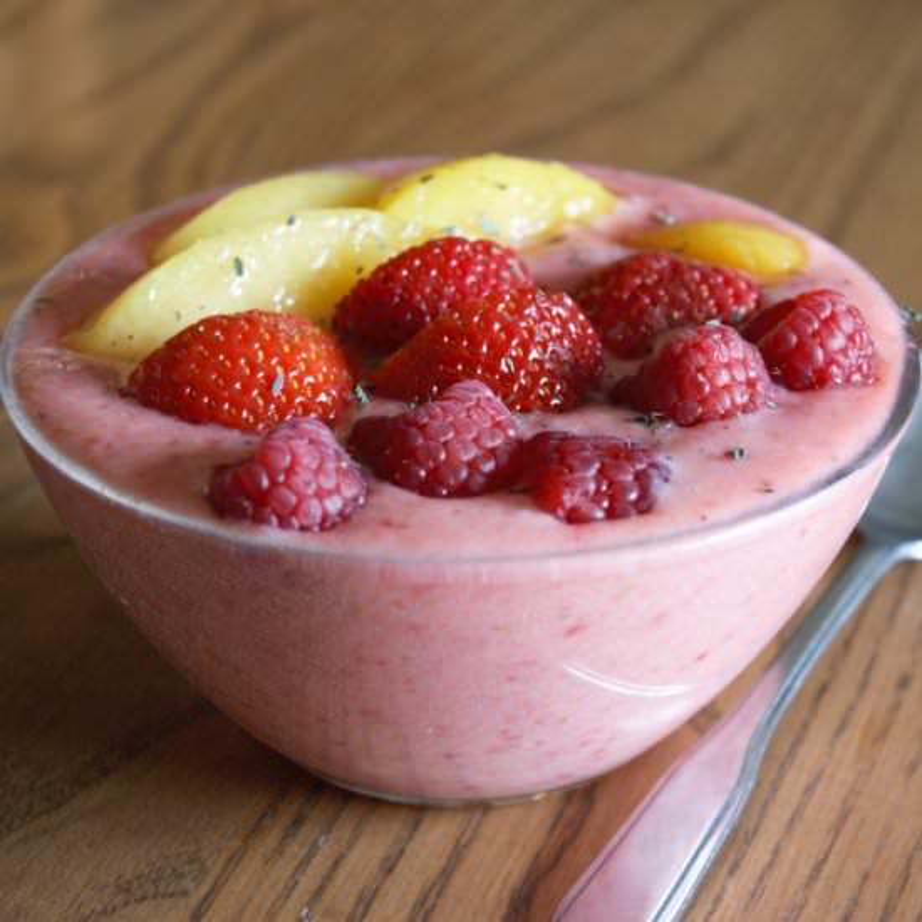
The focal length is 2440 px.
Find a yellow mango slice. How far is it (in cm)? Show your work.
Location: (247, 279)
Opposite edges: (66, 339), (408, 228)
Size in the image = √((408 − 66)² + (339 − 228)²) = 360 px
Actual size ≈ 5.0 cm
Distance = focal length × actual size ÷ size in the image = 2440 × 5.0 ÷ 360 = 33.9 cm
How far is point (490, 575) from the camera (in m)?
0.286
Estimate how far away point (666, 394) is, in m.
0.311
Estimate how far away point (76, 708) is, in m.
0.351
